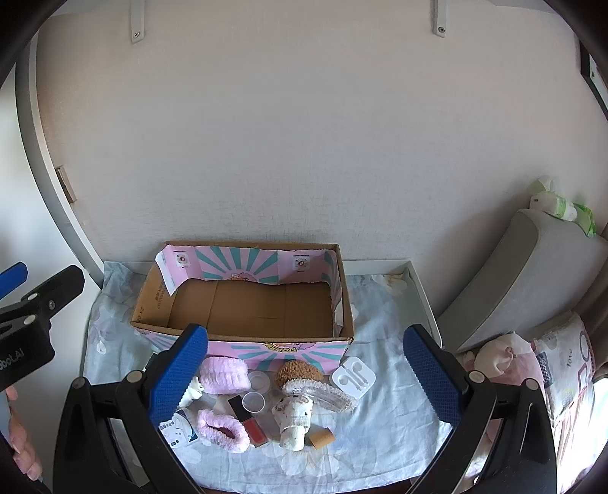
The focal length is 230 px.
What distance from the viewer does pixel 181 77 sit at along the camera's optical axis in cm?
20.4

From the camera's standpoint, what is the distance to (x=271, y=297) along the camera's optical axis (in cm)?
41.9

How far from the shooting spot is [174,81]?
0.21 m

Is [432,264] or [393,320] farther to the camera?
[432,264]

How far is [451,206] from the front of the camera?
15.59 inches

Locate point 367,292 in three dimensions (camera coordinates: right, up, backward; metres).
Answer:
(0.122, -0.075, -0.438)

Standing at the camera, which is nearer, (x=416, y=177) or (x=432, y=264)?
(x=416, y=177)

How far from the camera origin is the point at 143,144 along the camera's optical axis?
251mm

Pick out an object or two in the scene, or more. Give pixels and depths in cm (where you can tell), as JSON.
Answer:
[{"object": "brown plush", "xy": [298, 372], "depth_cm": 29.3}, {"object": "clear cup", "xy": [254, 402]}, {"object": "red lipstick", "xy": [249, 420], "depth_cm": 25.8}, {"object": "earphone case", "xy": [353, 376], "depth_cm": 31.5}, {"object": "box", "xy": [243, 304], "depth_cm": 40.5}]

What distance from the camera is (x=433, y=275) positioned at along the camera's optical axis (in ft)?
1.73

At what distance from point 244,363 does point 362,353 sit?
0.618 ft

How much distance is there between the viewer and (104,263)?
0.38m

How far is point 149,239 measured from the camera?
0.36 m

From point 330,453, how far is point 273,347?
0.606ft

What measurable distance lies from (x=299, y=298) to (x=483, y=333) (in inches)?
20.08

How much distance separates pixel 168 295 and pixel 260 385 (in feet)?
0.75

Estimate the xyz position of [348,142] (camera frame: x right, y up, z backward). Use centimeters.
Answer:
(6.3, 16.1, -30.5)

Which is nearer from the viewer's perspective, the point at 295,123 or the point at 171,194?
the point at 295,123
